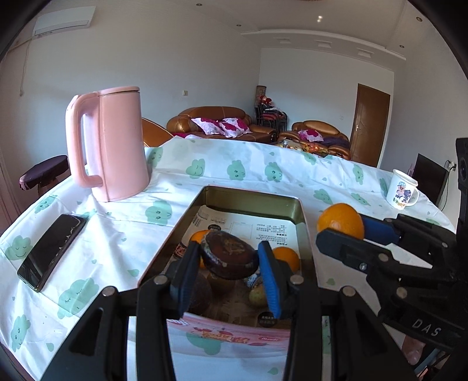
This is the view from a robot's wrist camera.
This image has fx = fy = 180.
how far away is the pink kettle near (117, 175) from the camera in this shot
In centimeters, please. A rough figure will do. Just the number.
29
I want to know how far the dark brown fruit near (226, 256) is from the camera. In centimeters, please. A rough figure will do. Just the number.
11
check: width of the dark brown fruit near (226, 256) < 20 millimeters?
no
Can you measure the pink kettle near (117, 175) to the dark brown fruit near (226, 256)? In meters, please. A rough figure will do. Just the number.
0.29
